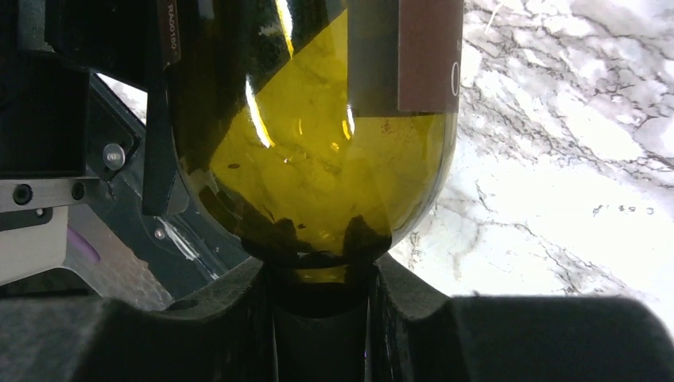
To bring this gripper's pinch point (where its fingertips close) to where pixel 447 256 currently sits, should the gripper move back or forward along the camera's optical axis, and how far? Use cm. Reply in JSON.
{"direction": "forward", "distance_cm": 16.5}

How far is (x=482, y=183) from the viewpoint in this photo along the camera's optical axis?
298 mm

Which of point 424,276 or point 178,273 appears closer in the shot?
point 424,276

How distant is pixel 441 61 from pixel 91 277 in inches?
19.64

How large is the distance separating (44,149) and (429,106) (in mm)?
130

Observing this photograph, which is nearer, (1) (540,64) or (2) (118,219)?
(1) (540,64)

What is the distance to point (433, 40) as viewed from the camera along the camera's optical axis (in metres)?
0.069

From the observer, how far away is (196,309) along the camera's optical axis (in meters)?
0.067

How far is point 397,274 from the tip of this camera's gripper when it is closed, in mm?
59

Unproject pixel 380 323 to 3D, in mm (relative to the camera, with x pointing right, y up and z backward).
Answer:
(11, -34, -89)

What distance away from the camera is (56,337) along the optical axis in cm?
3.2

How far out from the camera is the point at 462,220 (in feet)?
1.007

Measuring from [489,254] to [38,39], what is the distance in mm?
318

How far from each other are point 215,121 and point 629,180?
0.325 metres

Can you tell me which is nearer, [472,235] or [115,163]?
[472,235]

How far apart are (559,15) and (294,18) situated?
0.965ft

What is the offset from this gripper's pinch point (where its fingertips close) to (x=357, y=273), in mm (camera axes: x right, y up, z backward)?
(10, -2, 61)

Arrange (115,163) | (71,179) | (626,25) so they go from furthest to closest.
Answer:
1. (115,163)
2. (626,25)
3. (71,179)

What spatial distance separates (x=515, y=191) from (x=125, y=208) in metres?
0.410

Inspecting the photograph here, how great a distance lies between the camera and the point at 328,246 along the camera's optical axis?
7.8 cm

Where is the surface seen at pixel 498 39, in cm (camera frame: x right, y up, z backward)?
(13.1, 12.6, -28.0)

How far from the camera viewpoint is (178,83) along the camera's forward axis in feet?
0.237

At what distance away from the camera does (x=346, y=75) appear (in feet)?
0.211

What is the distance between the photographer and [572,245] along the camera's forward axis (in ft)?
0.943

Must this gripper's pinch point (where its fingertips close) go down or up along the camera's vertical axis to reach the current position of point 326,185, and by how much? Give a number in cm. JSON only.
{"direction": "up", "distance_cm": 2.0}

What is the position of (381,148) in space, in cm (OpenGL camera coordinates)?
(0.9, 0.9, -7.0)

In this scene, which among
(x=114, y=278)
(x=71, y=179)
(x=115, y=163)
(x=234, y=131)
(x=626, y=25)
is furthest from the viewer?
(x=114, y=278)
